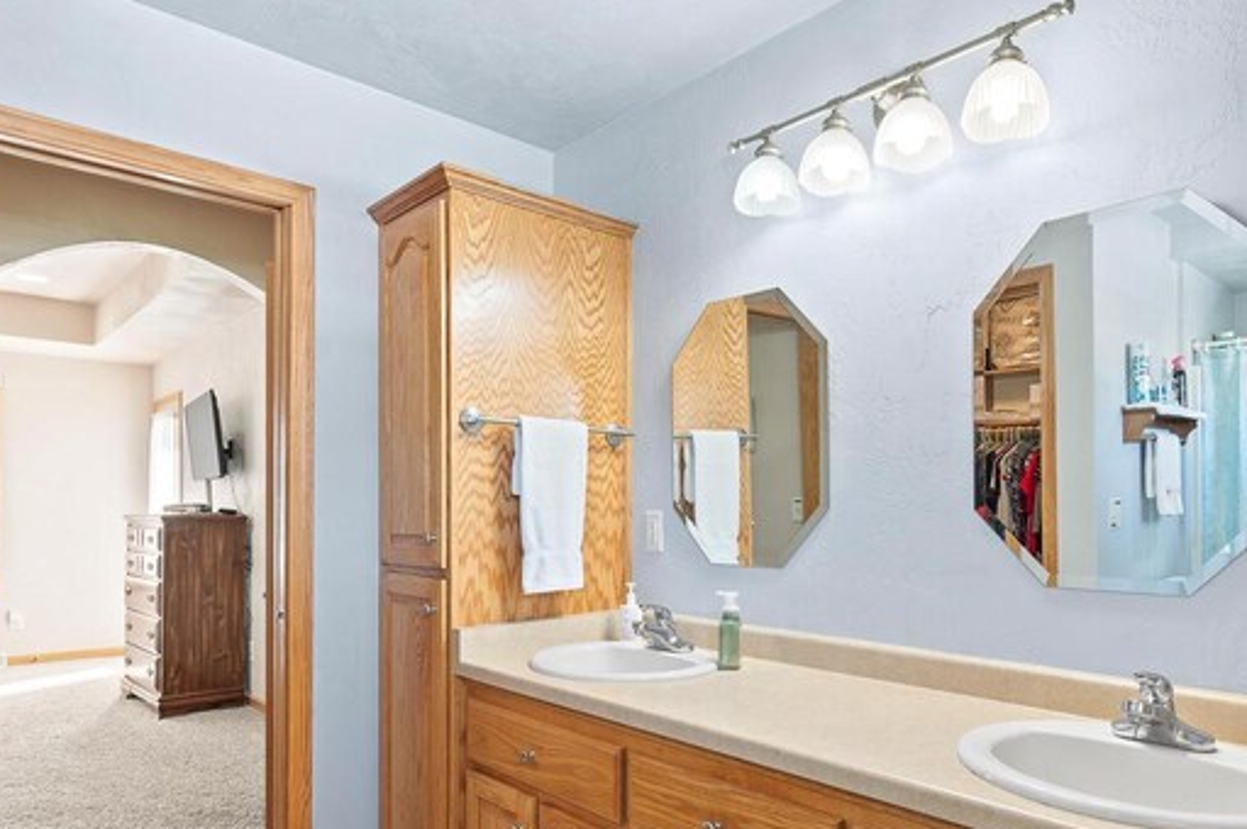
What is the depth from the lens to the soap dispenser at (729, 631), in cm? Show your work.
Edge pixels: (731, 591), (728, 671)
True size across the view: about 18.9 cm
Size in the image = sqrt((731 - 728)^2 + (671 - 591)^2) = 80 px
Focal length: about 850 px
Distance from the camera = focal length * true size / size in the image = 850 * 18.9 / 80 = 200.8 cm
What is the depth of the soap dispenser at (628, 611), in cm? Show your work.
Edge pixels: (630, 582), (629, 641)
True size across the view: about 16.1 cm
Size in the image = sqrt((630 - 629)^2 + (641 - 582)^2) = 59 px
Distance from the camera = focal length * true size / size in the image = 850 * 16.1 / 59 = 231.9 cm
